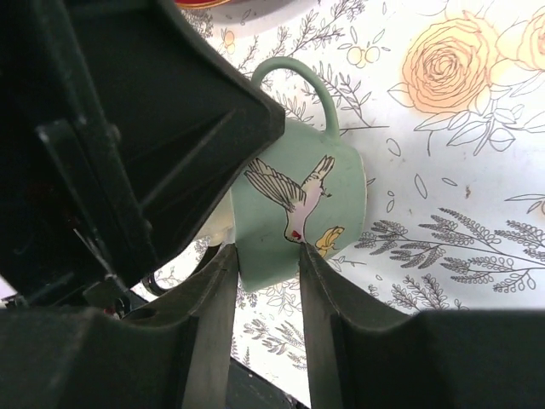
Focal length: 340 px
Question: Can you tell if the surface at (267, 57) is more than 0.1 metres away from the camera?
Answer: yep

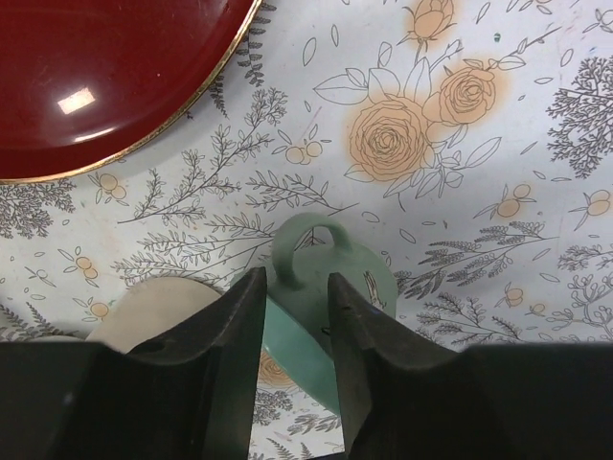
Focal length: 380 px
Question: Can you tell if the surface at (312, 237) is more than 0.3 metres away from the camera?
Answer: nope

